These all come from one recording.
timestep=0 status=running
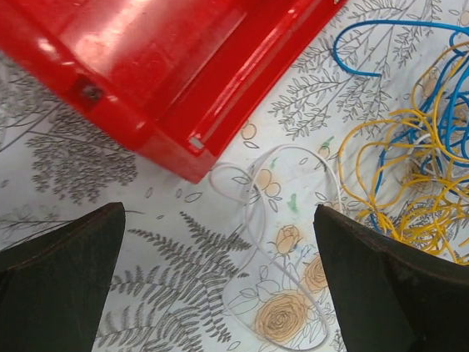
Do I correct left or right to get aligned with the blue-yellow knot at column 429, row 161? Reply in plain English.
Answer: To line up with the blue-yellow knot at column 429, row 161, the gripper must shift right.
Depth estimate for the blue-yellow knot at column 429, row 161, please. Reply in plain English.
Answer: From the viewpoint of this photo, the blue-yellow knot at column 429, row 161 is 21.3 centimetres away.
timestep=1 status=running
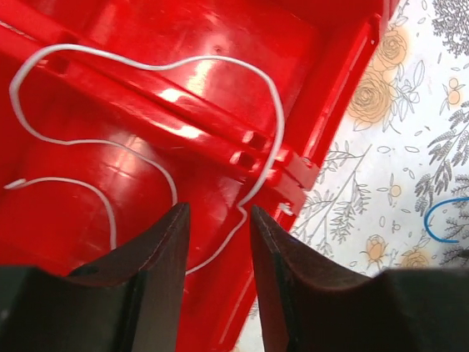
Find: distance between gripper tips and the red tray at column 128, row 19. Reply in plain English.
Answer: Measured from the fingertips, the red tray at column 128, row 19 is 14.1 centimetres away.
